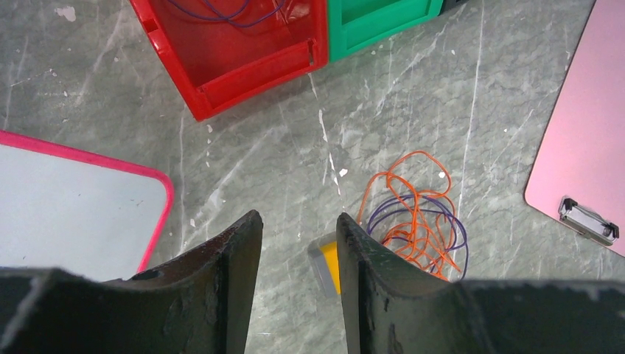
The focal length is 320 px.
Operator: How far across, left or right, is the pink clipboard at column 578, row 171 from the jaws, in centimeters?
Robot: 33.3 cm to the right, approximately.
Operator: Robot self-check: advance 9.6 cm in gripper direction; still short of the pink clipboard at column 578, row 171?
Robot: yes
